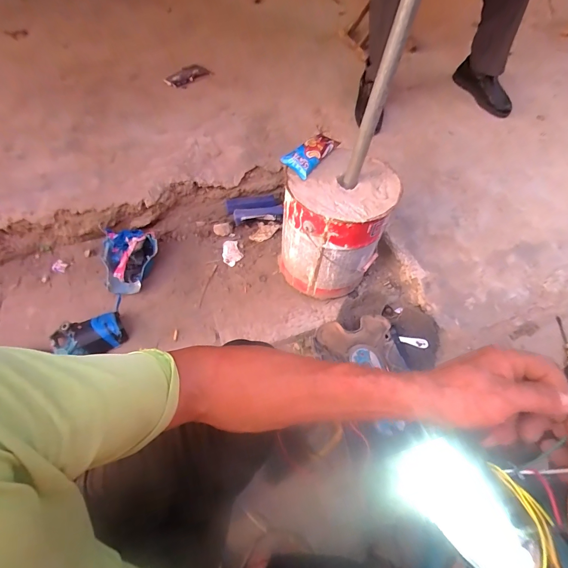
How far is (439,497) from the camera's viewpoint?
0.514 meters

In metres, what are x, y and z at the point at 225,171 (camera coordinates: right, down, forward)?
(-0.224, -0.431, 1.262)

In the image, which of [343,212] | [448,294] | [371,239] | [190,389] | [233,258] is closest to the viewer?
[190,389]

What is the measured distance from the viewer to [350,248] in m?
0.831

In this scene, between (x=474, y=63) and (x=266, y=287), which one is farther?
(x=474, y=63)

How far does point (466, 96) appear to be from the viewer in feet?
4.614

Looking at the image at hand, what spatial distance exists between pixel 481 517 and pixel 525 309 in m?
0.765

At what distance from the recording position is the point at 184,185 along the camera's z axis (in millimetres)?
1139

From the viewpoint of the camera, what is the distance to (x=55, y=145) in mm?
1085

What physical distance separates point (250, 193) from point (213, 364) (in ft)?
3.288

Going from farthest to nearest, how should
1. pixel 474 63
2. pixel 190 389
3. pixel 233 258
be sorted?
pixel 474 63, pixel 233 258, pixel 190 389

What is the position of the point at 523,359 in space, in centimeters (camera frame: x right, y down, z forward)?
(21.5, 6.8, 29.6)

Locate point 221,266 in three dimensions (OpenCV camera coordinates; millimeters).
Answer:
(-214, -59, 1127)

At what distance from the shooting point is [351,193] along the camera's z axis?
820mm

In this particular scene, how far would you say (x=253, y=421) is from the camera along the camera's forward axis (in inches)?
13.55

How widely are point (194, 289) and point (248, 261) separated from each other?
0.209m

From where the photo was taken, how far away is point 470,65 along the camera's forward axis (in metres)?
1.365

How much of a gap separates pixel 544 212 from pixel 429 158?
44.6 cm

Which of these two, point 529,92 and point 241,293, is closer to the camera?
point 241,293

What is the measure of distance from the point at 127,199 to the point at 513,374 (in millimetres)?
1124

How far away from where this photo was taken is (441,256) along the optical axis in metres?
1.060

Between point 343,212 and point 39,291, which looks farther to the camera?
point 39,291

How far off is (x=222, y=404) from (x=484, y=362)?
0.252 metres
